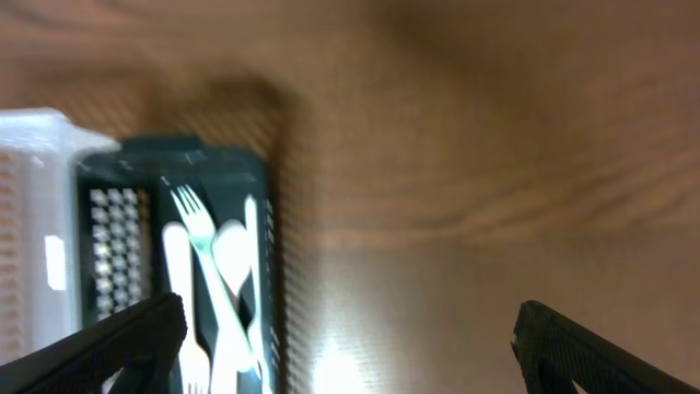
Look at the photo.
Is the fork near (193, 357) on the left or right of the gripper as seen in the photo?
Left for the fork near (193, 357).

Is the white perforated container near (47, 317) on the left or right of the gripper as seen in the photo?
Left for the white perforated container.

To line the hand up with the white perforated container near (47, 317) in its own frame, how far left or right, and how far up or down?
Shift 26.9cm left and 15.9cm down.

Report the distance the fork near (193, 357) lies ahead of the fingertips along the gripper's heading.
Something like 14.9cm.

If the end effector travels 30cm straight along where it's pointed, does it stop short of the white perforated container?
No.

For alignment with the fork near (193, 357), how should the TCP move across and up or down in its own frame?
The gripper should go 13.6cm left and 18.6cm down.

